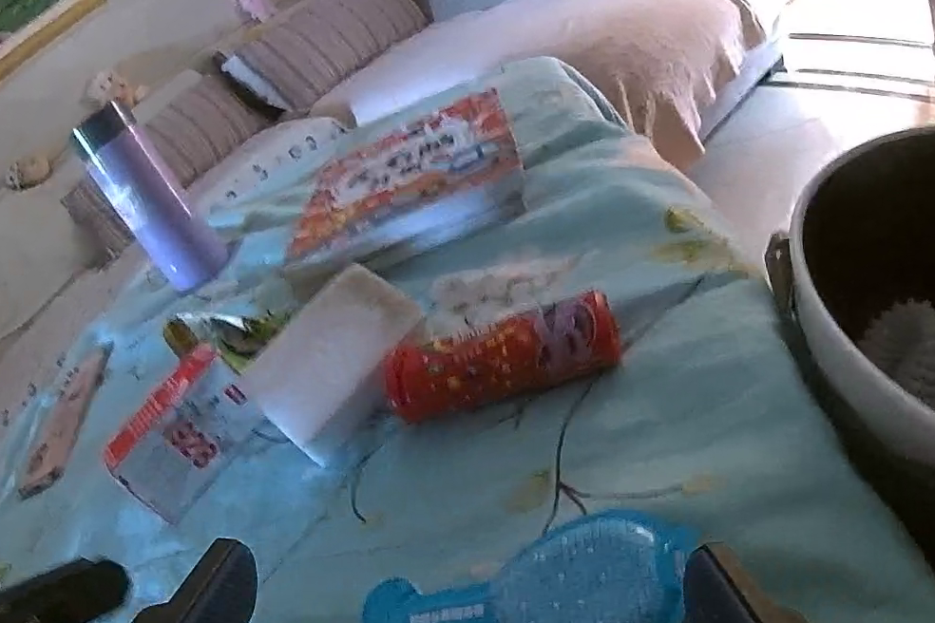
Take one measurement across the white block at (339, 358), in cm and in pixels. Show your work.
Actual span ≈ 7.8 cm
Edge pixels: (278, 426), (399, 292)
Span in pixels = √((399 − 278)² + (426 − 292)²) = 181 px
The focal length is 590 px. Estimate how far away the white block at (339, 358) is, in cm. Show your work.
Distance from the camera = focal length × actual span / span in pixels = 590 × 7.8 / 181 = 25.4 cm
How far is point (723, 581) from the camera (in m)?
0.09
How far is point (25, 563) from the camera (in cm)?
32.0
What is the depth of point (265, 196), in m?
0.60
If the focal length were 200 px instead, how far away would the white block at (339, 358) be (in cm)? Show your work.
Distance from the camera = focal length × actual span / span in pixels = 200 × 7.8 / 181 = 8.6 cm
